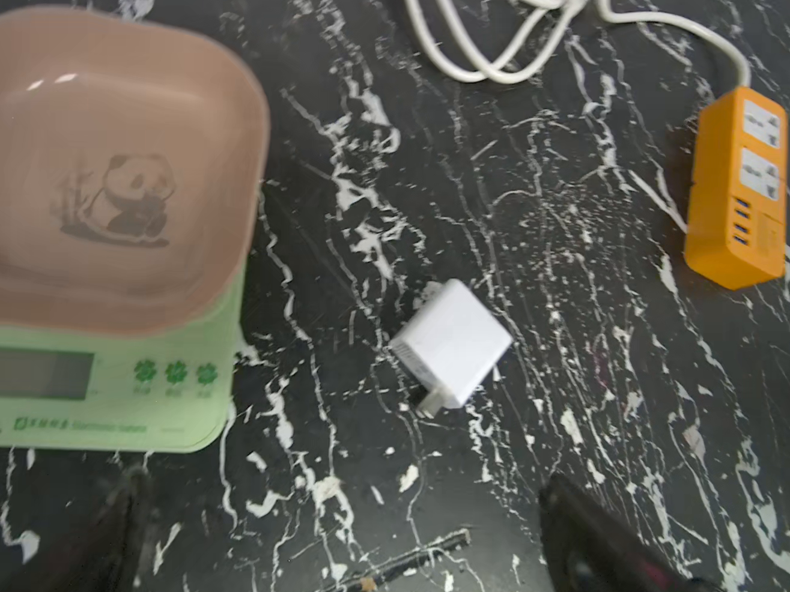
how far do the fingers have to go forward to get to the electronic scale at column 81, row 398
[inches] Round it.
3 inches.

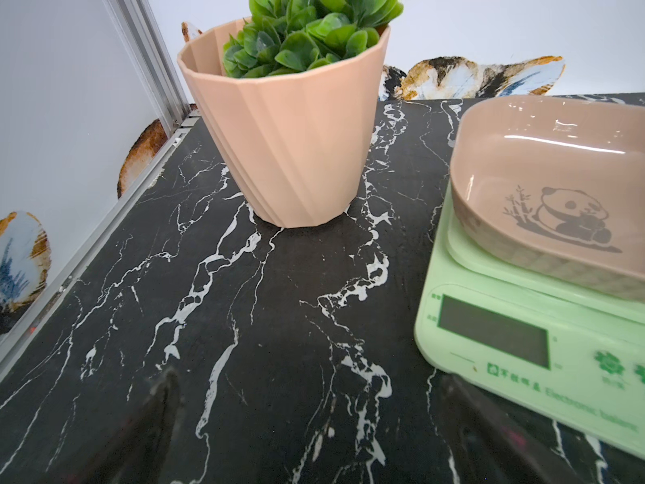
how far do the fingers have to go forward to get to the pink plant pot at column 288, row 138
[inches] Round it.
4 inches.

